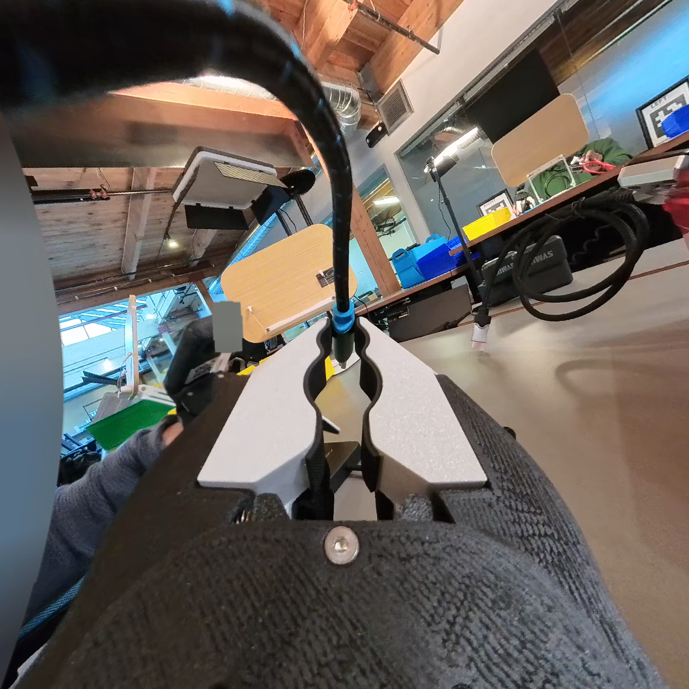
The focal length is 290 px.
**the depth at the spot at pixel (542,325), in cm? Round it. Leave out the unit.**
38

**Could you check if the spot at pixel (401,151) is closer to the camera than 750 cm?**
Yes.

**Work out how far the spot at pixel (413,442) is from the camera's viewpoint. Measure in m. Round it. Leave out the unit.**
0.07

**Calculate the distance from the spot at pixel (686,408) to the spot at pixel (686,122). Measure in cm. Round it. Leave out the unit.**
189

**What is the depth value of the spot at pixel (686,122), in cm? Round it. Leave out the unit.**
121

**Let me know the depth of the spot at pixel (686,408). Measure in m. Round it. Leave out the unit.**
0.16

